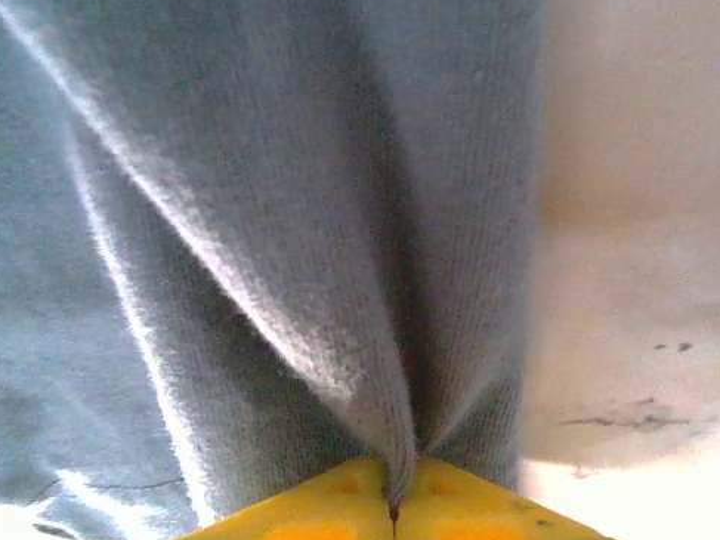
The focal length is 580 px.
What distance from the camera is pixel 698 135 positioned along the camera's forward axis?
0.06 metres

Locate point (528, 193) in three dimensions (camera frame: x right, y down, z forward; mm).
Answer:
(20, -9, 67)

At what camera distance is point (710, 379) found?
0.08 meters

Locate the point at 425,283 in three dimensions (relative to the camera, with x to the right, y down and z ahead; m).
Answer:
(0.009, 0.002, 0.078)

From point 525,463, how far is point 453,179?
0.06 meters

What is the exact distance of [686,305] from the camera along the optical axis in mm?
71

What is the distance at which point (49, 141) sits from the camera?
3.28 inches

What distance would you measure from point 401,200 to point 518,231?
15 millimetres

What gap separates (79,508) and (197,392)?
0.240 feet

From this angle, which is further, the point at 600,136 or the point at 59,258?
the point at 59,258

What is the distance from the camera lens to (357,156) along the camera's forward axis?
71 millimetres

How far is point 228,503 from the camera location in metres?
0.10

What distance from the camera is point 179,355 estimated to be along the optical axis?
0.09 m

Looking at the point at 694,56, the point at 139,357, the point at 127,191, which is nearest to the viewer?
the point at 694,56

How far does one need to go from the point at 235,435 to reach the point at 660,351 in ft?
0.21

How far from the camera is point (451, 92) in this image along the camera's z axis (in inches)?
2.49

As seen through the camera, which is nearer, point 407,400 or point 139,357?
point 407,400

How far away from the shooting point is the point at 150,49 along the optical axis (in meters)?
0.07

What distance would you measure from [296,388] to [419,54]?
0.06 metres

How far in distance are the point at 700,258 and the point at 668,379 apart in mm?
21

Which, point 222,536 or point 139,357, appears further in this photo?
point 139,357

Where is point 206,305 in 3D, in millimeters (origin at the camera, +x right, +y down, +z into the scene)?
(-23, 5, 88)

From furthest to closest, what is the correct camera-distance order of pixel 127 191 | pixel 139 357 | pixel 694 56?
pixel 139 357 > pixel 127 191 > pixel 694 56
